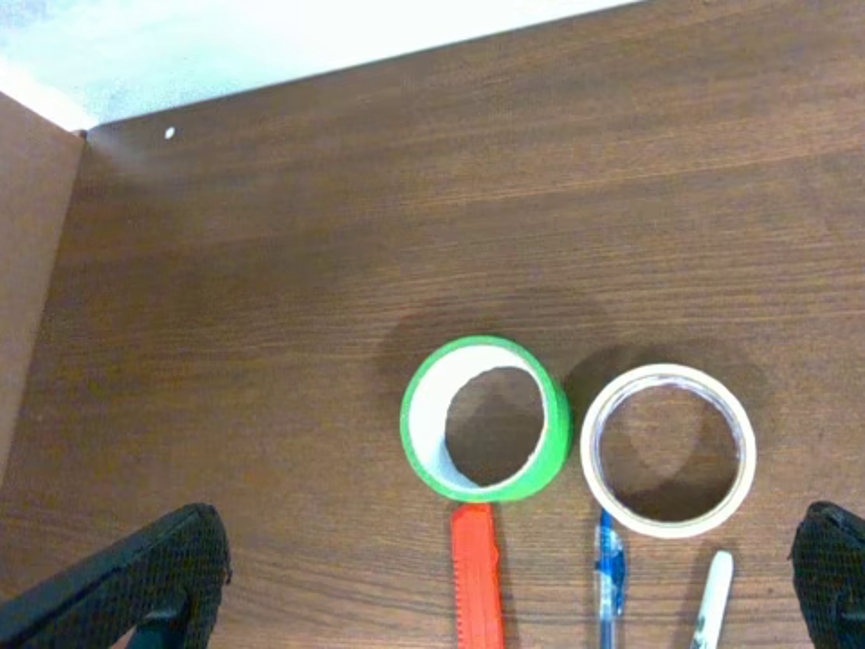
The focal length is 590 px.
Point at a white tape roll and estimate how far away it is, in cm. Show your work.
Location: (646, 377)
Endpoints: (605, 388), (731, 514)
Span in pixels = sqrt((731 - 605)^2 + (514 - 388)^2) = 178 px
True span ≈ 9.1 cm
Distance = focal length * true span / span in pixels = 590 * 9.1 / 178 = 30.2 cm
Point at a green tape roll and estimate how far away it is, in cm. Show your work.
Location: (473, 354)
Endpoints: (400, 419), (568, 419)
Span in pixels = 568 - 400 = 168 px
True span ≈ 9.4 cm
Distance = focal length * true span / span in pixels = 590 * 9.4 / 168 = 33.0 cm
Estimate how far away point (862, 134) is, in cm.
35.6
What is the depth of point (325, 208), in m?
0.459
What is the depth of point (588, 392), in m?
0.359
